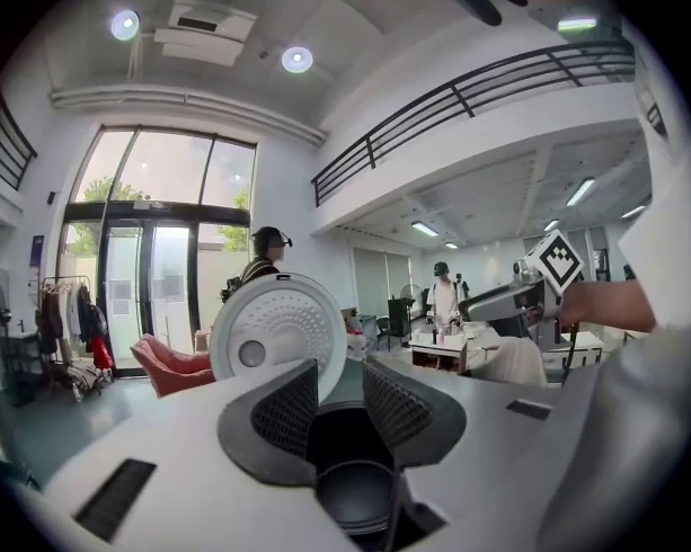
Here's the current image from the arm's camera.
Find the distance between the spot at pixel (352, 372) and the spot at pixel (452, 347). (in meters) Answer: 1.38 metres or so.
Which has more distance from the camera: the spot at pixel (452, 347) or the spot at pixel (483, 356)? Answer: The spot at pixel (483, 356), I'd say.
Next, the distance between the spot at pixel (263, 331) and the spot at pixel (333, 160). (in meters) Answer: About 3.83 metres apart.
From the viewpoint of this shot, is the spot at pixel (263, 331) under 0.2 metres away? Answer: no
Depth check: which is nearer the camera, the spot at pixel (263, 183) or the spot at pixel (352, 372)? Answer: Closer: the spot at pixel (352, 372)
